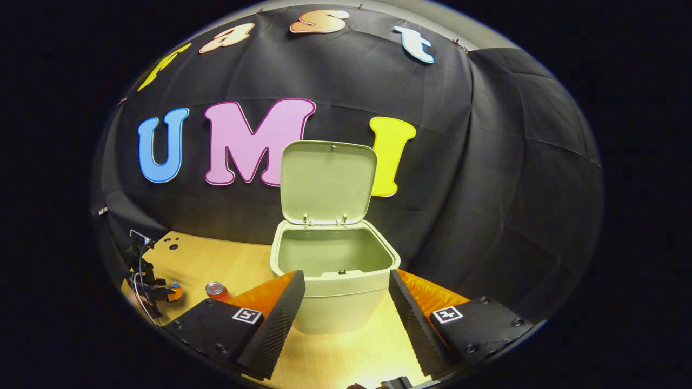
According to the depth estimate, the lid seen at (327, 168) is 326 mm from the camera.
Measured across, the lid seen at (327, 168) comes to 189 mm.
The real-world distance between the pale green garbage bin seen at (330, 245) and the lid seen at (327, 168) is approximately 218 mm.
